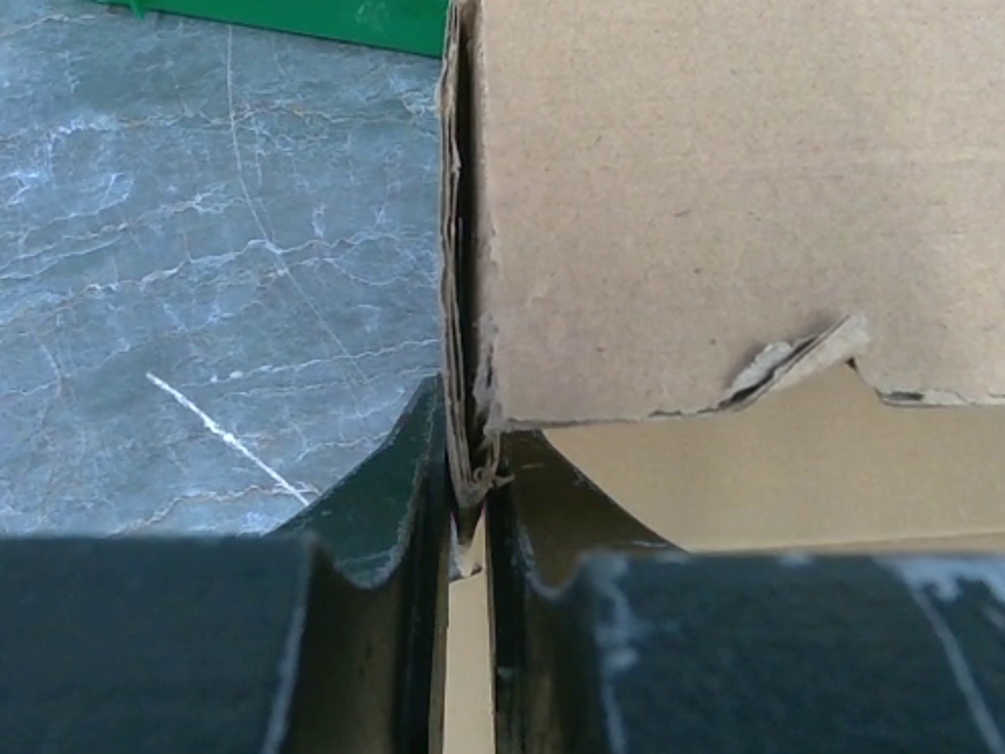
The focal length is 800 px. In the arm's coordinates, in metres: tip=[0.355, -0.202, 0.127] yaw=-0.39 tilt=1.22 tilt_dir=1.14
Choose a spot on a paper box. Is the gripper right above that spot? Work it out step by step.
Paper box: pixel (782, 234)
Spot straight below the gripper: (469, 402)
Error right in the picture ≈ 0.026 m
Error up in the picture ≈ 0.003 m
Picture right, in the arm's axes = (cos(yaw), sin(yaw)) = (cos(-0.39), sin(-0.39)) = (0.925, -0.380)
Picture up, in the arm's axes = (-sin(yaw), cos(yaw)) = (0.380, 0.925)
Move = error right × picture right + error up × picture up = 0.026 × (0.925, -0.380) + 0.003 × (0.380, 0.925) = (0.025, -0.007) m
Goal = tip + move = (0.355, -0.202) + (0.025, -0.007) = (0.380, -0.209) m
Length of the move = √(0.025² + (-0.007)²) = 0.026 m
Lined up (within 0.02 m)? 0.026 ≥ 0.02, so no
